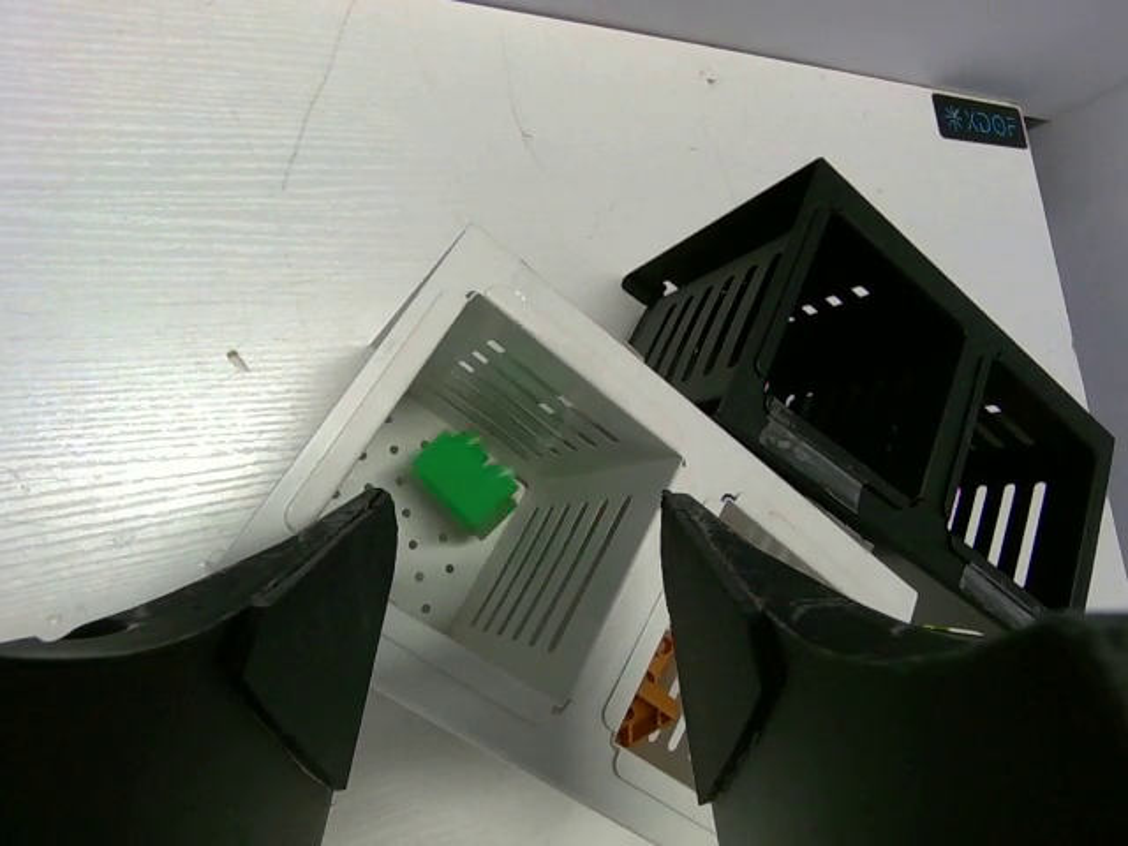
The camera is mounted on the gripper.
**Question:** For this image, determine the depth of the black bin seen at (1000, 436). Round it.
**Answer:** 31 centimeters or so.

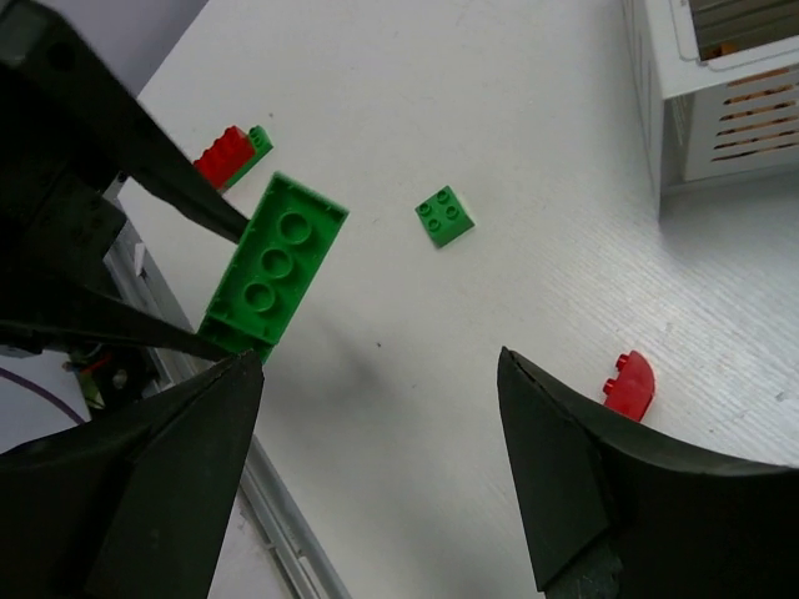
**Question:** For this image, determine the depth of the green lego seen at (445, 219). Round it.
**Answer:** 36 centimeters or so.

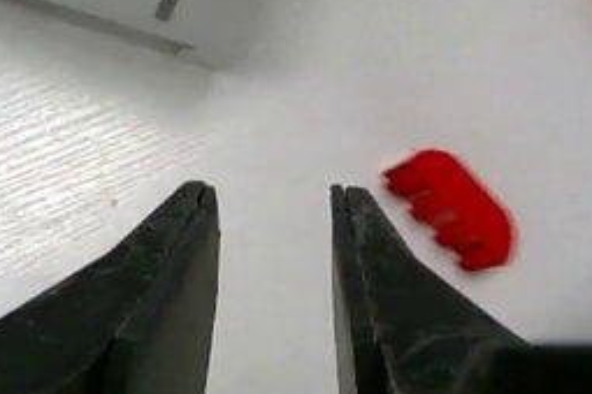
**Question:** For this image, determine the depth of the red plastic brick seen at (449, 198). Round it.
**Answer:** 39 centimeters or so.

